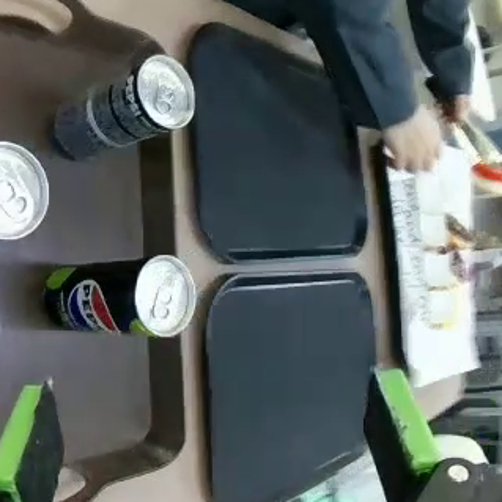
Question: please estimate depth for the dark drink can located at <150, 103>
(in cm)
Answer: 37.2 cm

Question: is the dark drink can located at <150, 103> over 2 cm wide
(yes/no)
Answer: yes

